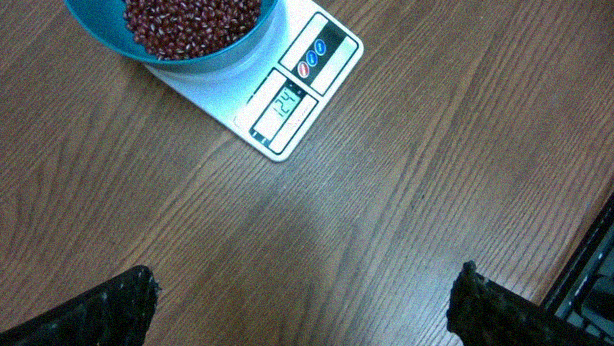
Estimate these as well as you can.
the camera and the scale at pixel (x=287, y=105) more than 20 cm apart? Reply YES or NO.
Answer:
YES
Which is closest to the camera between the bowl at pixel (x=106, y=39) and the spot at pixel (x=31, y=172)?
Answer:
the bowl at pixel (x=106, y=39)
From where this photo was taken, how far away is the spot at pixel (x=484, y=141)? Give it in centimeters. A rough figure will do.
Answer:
33 cm
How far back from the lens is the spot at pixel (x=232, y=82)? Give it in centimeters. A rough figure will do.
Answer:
30 cm
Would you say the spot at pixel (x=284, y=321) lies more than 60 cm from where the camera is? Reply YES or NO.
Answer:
NO
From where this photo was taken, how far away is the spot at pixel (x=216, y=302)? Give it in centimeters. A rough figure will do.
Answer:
30 cm
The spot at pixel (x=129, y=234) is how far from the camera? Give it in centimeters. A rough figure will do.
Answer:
30 cm
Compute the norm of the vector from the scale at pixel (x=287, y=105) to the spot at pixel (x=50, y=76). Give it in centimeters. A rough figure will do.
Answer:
24 cm
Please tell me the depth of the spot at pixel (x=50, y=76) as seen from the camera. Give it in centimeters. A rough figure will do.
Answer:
31 cm
